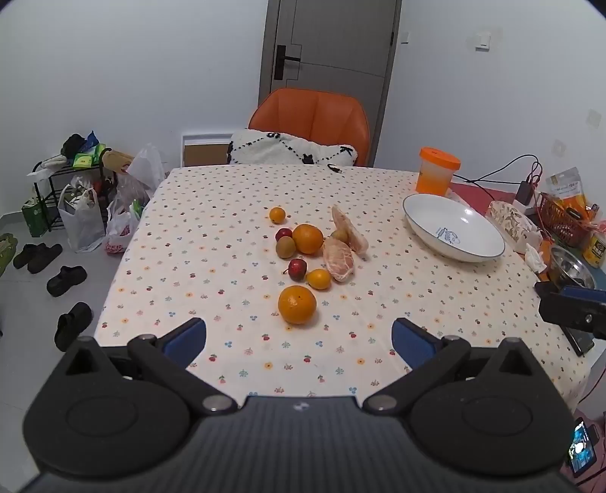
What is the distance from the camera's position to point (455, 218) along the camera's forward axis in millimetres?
513

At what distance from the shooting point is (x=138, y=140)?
154.7 centimetres

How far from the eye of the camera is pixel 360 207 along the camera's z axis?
525 mm

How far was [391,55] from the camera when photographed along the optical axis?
1544mm

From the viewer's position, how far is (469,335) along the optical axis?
294mm

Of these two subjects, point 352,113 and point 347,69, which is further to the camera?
point 347,69

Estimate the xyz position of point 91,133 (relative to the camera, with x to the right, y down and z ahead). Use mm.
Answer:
(-1379, -794, 1356)

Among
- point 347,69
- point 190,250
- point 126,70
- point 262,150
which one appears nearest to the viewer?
point 190,250

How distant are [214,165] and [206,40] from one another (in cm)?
132.0

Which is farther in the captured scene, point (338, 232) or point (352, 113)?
point (352, 113)

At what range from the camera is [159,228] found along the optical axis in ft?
1.32

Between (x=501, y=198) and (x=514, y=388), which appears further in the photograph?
(x=501, y=198)

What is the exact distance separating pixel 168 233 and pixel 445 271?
0.43 meters

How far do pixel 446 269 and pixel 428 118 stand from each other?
4.442ft

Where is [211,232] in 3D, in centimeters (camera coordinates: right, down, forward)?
(-13.4, -3.2, 40.9)

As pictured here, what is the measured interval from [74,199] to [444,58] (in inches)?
89.70

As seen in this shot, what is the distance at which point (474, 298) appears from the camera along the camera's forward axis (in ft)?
1.15

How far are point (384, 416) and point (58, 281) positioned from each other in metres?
1.68

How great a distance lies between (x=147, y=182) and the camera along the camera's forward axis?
149.0cm

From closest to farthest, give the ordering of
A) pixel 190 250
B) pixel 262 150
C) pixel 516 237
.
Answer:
pixel 190 250 → pixel 516 237 → pixel 262 150

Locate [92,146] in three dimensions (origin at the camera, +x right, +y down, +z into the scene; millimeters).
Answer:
(-1374, -703, 1385)

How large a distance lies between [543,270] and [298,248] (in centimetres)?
51.4

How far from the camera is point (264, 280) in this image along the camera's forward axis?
340 mm
